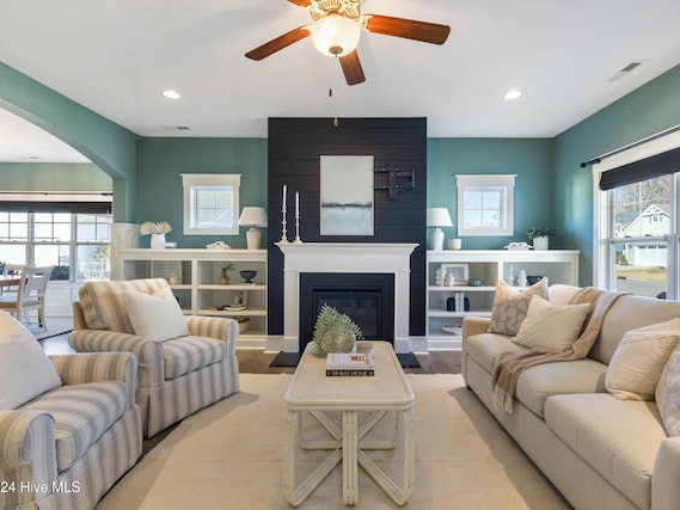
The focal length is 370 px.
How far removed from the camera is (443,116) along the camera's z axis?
162 inches

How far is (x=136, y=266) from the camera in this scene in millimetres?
4936

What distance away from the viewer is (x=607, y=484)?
1378mm

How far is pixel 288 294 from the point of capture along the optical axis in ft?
13.7

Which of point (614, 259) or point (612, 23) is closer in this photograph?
point (612, 23)

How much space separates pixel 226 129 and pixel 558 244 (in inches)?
175

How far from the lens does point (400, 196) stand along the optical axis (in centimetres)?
425

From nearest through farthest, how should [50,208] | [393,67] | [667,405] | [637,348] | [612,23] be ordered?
[667,405], [637,348], [612,23], [393,67], [50,208]

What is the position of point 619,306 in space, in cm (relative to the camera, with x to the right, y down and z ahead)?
(176, 32, 228)

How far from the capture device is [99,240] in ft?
21.6

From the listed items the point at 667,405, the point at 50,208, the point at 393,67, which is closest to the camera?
the point at 667,405

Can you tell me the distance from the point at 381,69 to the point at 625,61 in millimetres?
1909

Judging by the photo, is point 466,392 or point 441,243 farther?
point 441,243

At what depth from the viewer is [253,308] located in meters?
4.92

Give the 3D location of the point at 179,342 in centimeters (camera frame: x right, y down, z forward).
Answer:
(-114, 63, 273)

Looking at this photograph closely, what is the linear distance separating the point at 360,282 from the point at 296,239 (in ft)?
2.79

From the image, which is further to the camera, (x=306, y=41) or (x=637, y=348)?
(x=306, y=41)

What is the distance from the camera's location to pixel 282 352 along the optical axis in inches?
167

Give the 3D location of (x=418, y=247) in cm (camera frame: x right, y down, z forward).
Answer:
(91, -8, 424)

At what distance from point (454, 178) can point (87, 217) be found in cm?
606

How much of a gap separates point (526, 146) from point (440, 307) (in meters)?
2.42

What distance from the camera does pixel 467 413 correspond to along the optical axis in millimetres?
2658

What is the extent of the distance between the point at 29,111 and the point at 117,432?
3092mm
